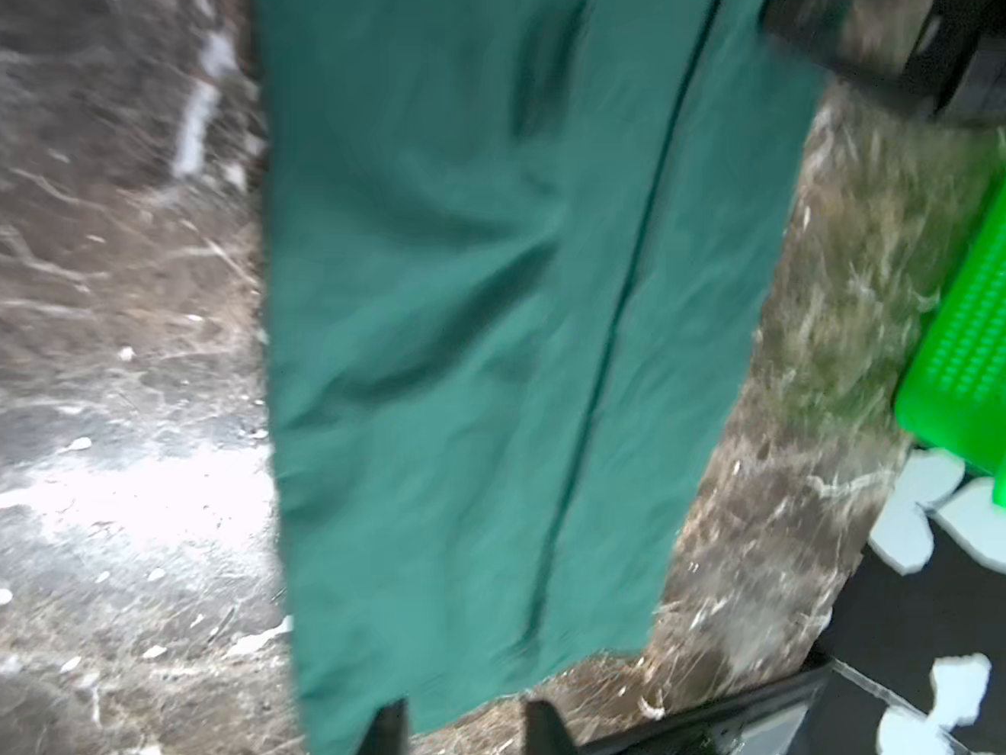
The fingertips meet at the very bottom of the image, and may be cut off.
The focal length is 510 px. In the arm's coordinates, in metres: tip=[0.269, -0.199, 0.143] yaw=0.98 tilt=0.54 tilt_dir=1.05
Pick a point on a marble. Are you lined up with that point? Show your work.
Marble: at (20, 715)
Going straight down, the gripper lands at: (288, 450)
Gap right in the picture ~ -0.104 m
Gap up in the picture ~ -0.076 m
Picture right, in the arm's axes = (cos(yaw), sin(yaw)) = (cos(0.98), sin(0.98)) = (0.557, 0.830)
Picture up, in the arm's axes = (-sin(yaw), cos(yaw)) = (-0.830, 0.557)
Move = gap right * picture right + gap up * picture up = -0.104 * (0.557, 0.830) + (-0.076) * (-0.830, 0.557) = (0.005, -0.129) m
Goal = tip + move = (0.269, -0.199) + (0.005, -0.129) = (0.274, -0.328) m
Distance to move = sqrt(0.005**2 + (-0.129)**2) = 0.129 m
Lined up (within 0.02 m)? 0.129 >= 0.02, so no
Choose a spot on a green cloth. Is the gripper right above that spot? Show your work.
Green cloth: at (538, 152)
Going straight down, the gripper lands at: (288, 450)
Gap right in the picture ~ 0.105 m
Gap up in the picture ~ 0.095 m
Picture right, in the arm's axes = (cos(yaw), sin(yaw)) = (cos(0.98), sin(0.98)) = (0.557, 0.830)
Picture up, in the arm's axes = (-sin(yaw), cos(yaw)) = (-0.830, 0.557)
Move = gap right * picture right + gap up * picture up = 0.105 * (0.557, 0.830) + 0.095 * (-0.830, 0.557) = (-0.020, 0.140) m
Goal = tip + move = (0.269, -0.199) + (-0.020, 0.140) = (0.249, -0.059) m
Distance to move = sqrt((-0.020)**2 + 0.140**2) = 0.141 m
Lined up (within 0.02 m)? 0.141 >= 0.02, so no
